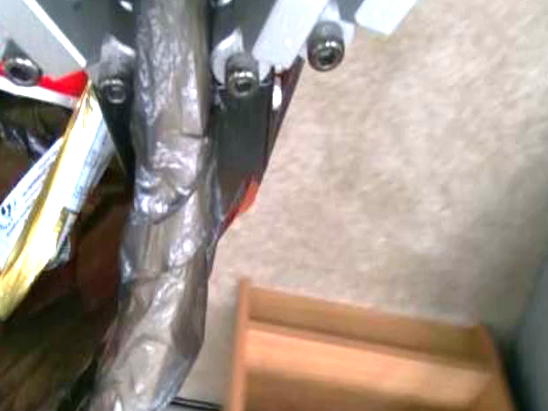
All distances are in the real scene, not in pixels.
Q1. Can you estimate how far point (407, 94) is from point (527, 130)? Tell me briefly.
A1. Roughly 0.149 meters.

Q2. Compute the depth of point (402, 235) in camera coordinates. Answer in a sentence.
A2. Its depth is about 0.643 meters.

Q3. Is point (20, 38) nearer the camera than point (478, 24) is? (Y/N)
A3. Y

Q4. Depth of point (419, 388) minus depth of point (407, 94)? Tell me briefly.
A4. About 0.217 meters.

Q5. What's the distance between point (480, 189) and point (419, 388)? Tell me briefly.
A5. Straight line: 0.284 meters.

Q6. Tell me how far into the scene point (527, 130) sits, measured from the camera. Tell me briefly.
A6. About 0.540 meters from the camera.

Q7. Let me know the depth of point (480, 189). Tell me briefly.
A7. Looks like 0.591 meters.

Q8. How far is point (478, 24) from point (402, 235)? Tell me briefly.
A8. approx 0.246 meters

